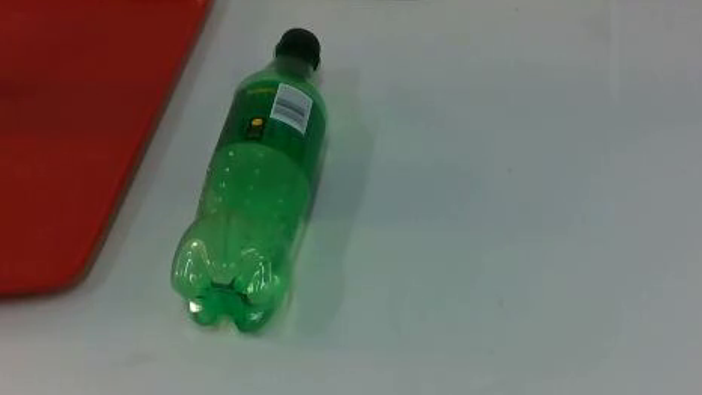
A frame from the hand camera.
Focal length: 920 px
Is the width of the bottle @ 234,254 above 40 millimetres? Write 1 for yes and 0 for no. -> 1
